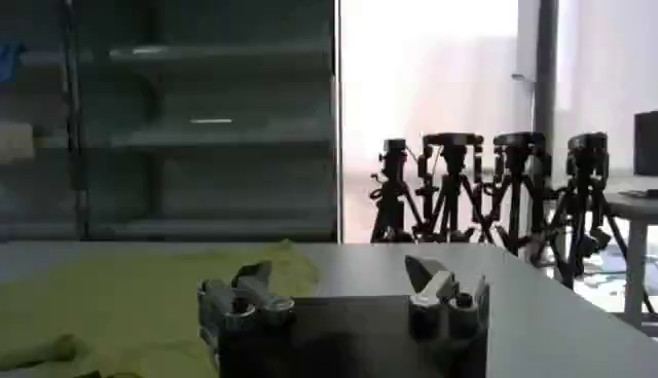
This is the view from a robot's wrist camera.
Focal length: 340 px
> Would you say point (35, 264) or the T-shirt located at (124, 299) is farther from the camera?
point (35, 264)
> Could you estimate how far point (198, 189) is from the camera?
1.69 m
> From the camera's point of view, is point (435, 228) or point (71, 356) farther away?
point (435, 228)
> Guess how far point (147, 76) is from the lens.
1.61 m
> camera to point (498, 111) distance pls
1.81 m
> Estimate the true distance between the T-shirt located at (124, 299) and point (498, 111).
1.87 m
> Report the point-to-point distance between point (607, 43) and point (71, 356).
2.36 m
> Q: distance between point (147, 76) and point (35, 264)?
1.22 m
